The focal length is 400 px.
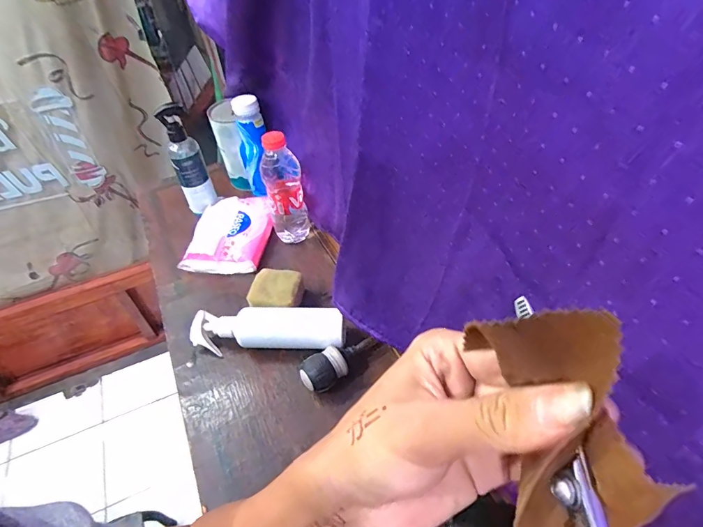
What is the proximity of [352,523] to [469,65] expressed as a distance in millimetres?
246

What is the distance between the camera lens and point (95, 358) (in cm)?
162.9

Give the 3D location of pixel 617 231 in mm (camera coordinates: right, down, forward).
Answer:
(113, -13, 172)

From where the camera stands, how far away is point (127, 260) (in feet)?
4.717

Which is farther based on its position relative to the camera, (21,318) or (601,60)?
(21,318)

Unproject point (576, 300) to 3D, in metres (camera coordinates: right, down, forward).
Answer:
(0.117, 0.019, 0.210)

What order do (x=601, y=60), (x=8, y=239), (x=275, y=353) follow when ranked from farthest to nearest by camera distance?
(x=8, y=239)
(x=275, y=353)
(x=601, y=60)

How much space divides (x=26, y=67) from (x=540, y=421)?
1426mm

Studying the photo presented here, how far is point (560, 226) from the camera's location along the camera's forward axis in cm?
19.9

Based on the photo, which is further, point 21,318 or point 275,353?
point 21,318

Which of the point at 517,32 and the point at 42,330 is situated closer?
the point at 517,32

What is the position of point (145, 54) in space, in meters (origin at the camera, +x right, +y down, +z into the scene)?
(-0.607, -0.615, 1.190)

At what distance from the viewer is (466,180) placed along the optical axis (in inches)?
10.70

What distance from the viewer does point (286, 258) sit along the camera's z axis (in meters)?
0.651

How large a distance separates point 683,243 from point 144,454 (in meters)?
1.860

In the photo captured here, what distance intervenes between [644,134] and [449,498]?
0.553 feet

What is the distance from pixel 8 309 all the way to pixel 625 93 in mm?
1792

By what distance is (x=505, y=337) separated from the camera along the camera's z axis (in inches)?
5.47

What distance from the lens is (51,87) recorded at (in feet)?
3.560

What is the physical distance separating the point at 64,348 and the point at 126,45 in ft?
3.730

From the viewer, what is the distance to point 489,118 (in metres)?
0.229

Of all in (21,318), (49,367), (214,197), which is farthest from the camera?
(49,367)

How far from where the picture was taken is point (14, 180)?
1162 millimetres
